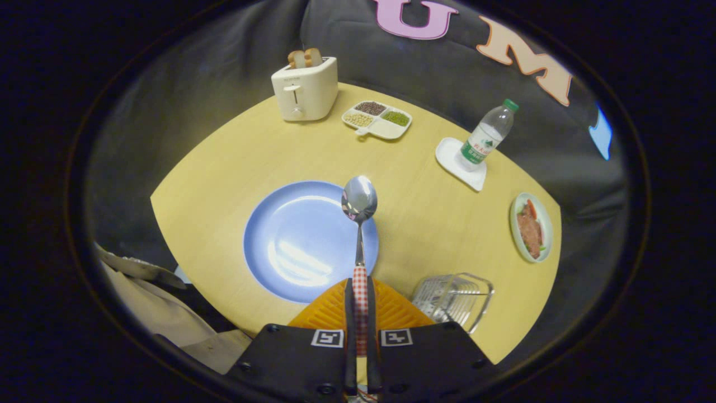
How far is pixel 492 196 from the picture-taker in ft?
1.16

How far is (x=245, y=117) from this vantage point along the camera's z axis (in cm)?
42.9

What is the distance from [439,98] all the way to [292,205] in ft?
1.89

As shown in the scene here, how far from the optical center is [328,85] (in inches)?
13.39

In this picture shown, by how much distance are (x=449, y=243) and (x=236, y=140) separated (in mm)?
586

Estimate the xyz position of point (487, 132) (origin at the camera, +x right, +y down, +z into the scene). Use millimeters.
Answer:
(249, -172, 270)

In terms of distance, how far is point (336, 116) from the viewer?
0.43 metres

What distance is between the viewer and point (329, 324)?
0.08 m

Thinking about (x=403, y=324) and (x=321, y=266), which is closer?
(x=403, y=324)

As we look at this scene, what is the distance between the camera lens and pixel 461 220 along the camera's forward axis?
1.056 feet

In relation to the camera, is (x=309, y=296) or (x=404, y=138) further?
(x=404, y=138)

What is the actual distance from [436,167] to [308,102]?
33.8 cm

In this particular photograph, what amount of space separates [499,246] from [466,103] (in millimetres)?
489

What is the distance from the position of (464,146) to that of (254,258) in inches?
18.98

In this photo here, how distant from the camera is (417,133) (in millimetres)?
417

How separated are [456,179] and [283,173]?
14.55 inches

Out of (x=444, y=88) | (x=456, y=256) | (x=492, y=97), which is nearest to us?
(x=456, y=256)

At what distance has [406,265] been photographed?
0.28 m

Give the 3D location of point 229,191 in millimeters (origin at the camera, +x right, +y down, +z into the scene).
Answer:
(-283, -43, 317)

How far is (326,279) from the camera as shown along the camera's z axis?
0.26 metres

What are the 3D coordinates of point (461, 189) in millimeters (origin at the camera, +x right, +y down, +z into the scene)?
(214, -48, 352)

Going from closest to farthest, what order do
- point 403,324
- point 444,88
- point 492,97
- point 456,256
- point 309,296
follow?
point 403,324, point 309,296, point 456,256, point 492,97, point 444,88

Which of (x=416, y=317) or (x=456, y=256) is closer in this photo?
(x=416, y=317)
